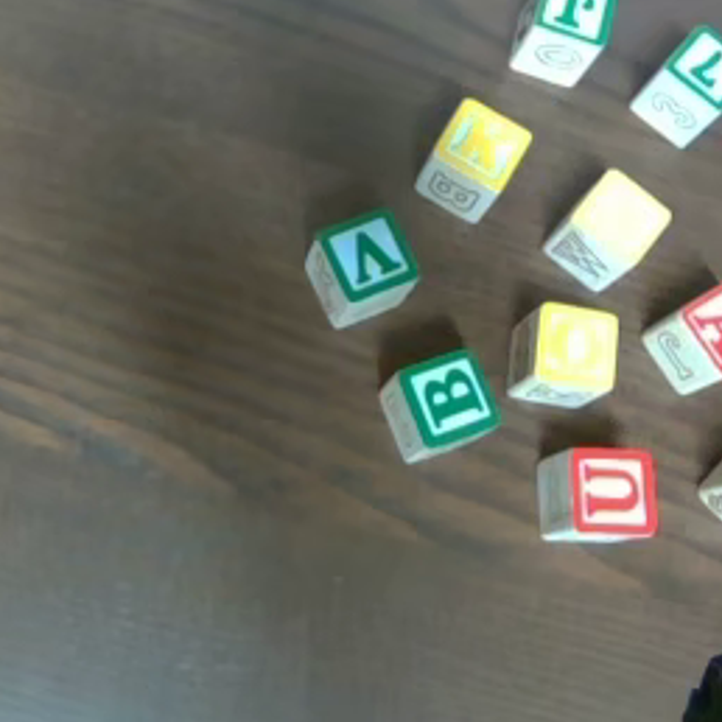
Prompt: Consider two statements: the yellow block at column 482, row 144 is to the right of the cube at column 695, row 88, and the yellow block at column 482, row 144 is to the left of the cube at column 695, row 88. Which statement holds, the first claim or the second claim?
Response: the second claim

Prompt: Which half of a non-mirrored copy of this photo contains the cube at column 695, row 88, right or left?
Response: right

